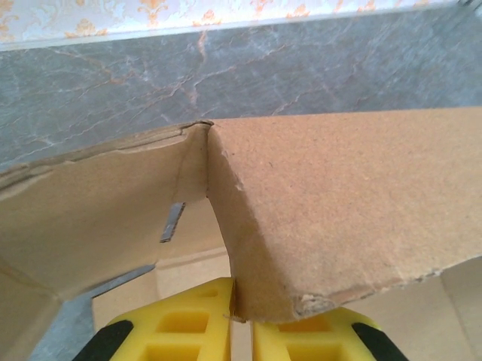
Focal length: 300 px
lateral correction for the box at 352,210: right
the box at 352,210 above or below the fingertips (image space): above
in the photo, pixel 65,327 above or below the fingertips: below
